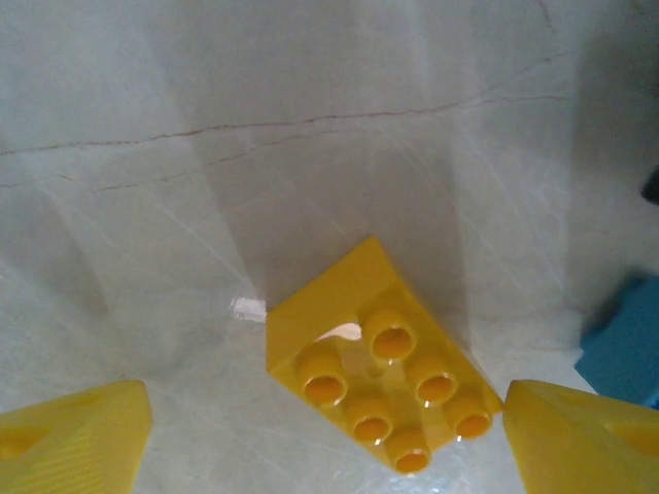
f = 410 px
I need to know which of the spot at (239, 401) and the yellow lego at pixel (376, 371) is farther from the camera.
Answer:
The spot at (239, 401) is the more distant one.
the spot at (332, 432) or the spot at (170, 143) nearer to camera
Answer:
the spot at (170, 143)
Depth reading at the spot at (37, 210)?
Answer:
I'd estimate 3.1 inches.
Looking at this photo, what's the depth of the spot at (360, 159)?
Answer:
Roughly 3.2 inches.
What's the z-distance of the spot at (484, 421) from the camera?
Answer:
The depth is 3.5 inches.
